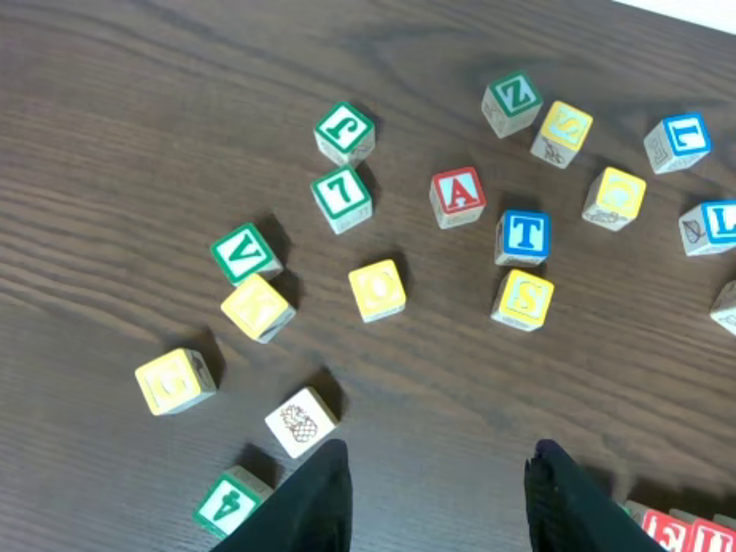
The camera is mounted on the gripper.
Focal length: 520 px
* **jaw tips to the plain yellowish cube at <259, 310> forward along the tool axis:** 205 mm
* **lateral correction for the green cube at <242, 252>:** 119 mm left
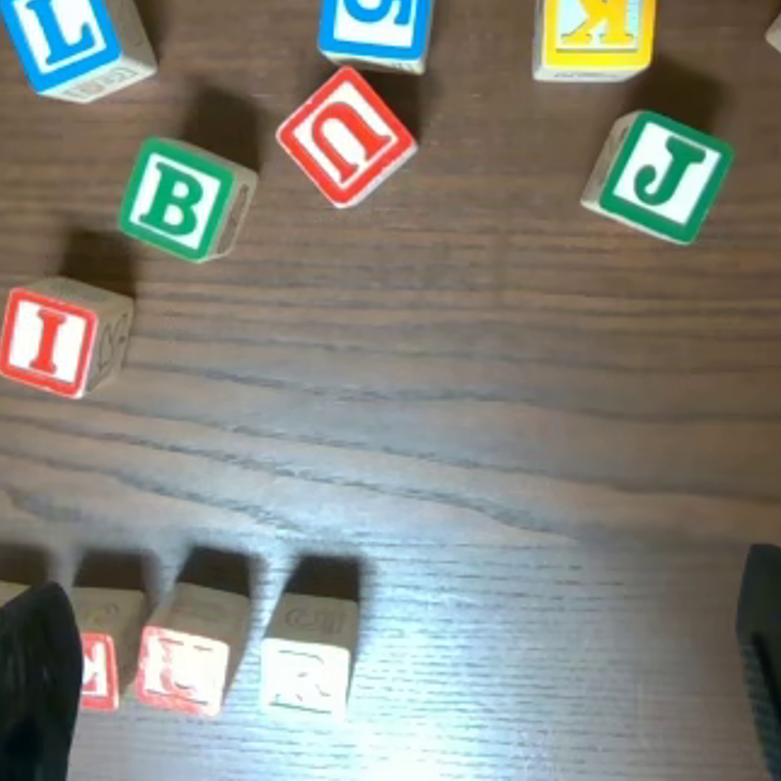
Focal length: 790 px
* **jaw tips to the green cube at <663, 165> forward along the tool axis:** 151 mm
* **lateral correction for the green cube at <663, 165>:** 78 mm right
